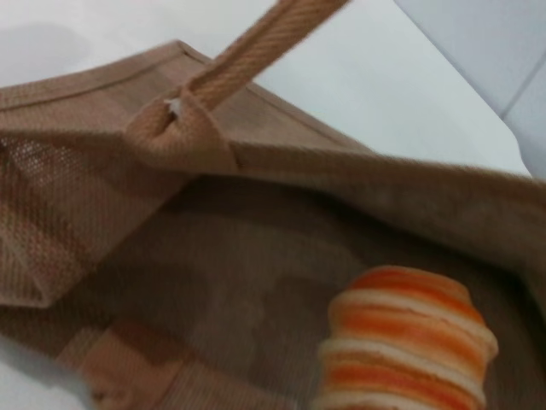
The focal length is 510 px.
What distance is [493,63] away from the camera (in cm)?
47.5

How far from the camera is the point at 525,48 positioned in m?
0.448

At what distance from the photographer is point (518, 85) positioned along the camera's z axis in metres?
0.459
